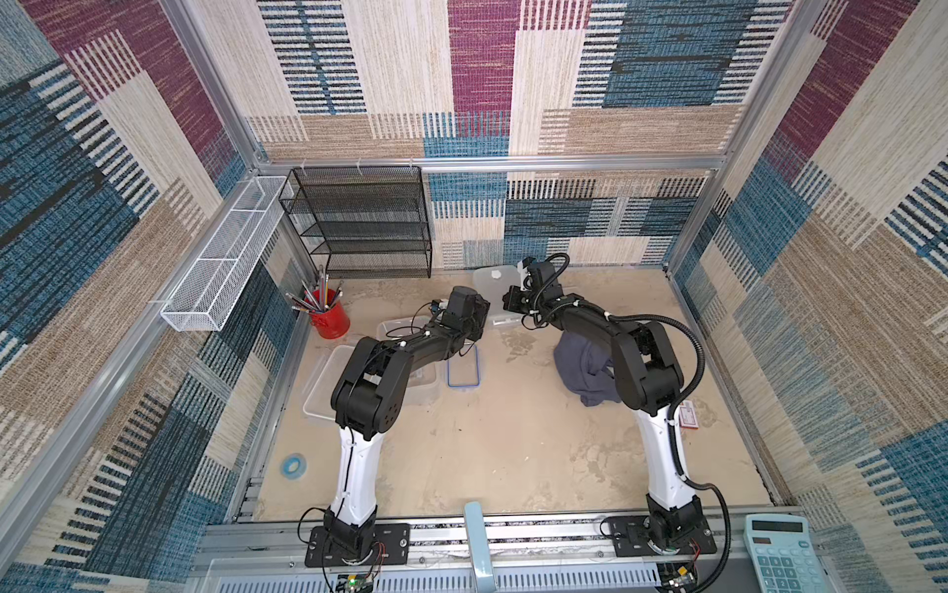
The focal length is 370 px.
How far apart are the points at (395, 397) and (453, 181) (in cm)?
66.2
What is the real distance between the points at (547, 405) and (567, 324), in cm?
26.7
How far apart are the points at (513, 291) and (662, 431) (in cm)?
45.9
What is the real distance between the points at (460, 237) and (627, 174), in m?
0.504
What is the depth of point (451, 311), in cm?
81.5
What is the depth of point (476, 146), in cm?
93.7
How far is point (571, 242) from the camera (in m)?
1.195
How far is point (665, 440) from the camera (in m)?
0.621
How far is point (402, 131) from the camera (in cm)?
89.9
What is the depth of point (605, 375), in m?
0.910
